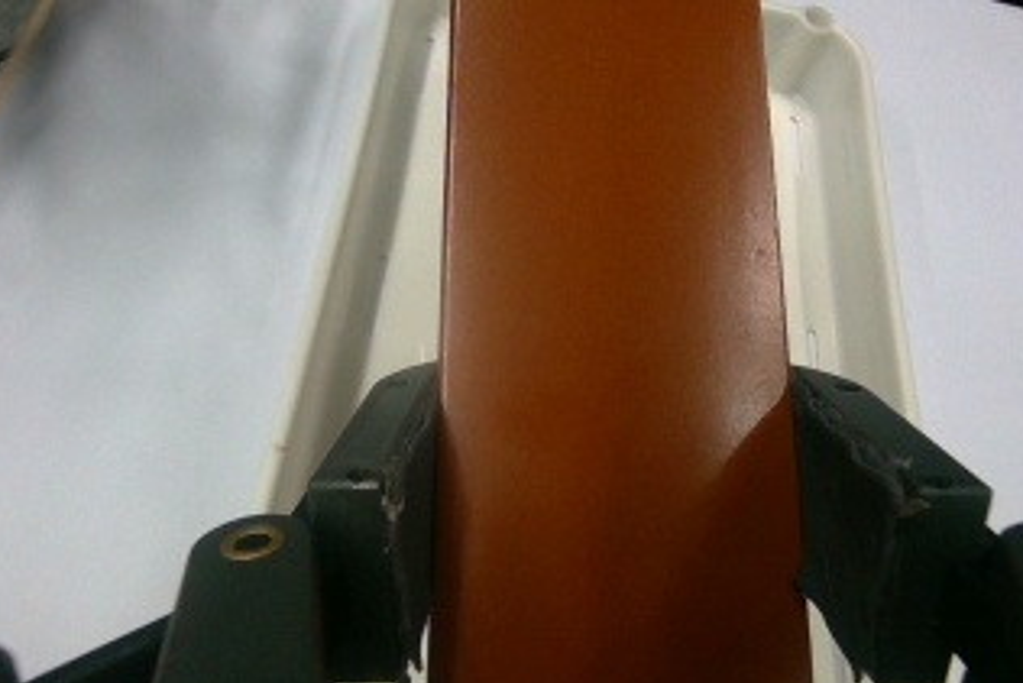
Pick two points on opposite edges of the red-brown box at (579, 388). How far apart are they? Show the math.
Actual size ≈ 4.1 cm
Endpoints: (441, 388), (785, 388)
Size in the image = 785 - 441 = 344 px
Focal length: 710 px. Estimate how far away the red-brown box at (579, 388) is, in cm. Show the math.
Depth = focal length · actual size / size in the image = 710 · 4.1 / 344 = 8.5 cm
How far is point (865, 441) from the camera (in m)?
0.075
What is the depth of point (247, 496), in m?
0.224
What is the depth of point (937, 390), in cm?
28.9
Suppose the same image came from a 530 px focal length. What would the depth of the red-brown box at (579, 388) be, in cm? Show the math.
Depth = focal length · actual size / size in the image = 530 · 4.1 / 344 = 6.3 cm
